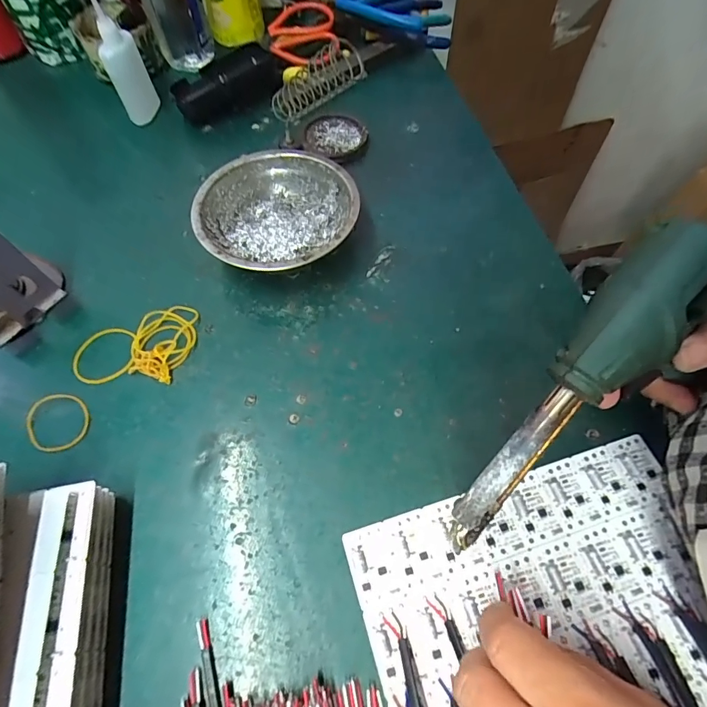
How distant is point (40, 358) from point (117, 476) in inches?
4.71

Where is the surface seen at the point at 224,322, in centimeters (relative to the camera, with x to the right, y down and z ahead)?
(-9.9, -2.4, 31.2)

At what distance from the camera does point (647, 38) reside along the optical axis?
25.10 inches

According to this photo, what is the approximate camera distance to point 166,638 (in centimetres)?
21.7

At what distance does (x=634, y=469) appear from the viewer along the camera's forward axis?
25.3 centimetres

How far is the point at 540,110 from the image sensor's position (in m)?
0.684

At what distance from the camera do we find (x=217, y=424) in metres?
0.275

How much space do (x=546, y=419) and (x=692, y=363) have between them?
0.079 m

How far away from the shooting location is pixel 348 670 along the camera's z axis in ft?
0.690

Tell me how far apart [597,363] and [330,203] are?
0.247 m

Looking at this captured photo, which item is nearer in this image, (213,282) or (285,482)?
(285,482)

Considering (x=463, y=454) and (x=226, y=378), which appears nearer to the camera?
(x=463, y=454)

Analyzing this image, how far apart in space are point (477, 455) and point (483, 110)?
630mm

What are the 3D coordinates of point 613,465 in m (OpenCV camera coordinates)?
(0.165, 0.071, 0.257)

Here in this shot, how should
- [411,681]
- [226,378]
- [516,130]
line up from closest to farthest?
[411,681]
[226,378]
[516,130]

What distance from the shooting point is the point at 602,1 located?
20.94 inches

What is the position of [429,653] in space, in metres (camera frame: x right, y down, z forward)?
(0.040, 0.157, 0.212)

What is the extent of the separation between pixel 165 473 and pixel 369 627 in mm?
152

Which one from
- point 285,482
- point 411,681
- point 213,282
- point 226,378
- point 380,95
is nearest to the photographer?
point 411,681

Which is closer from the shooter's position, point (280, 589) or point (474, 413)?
point (280, 589)

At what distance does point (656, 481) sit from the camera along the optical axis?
24.9cm

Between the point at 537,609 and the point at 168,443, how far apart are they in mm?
241

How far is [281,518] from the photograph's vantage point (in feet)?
0.806
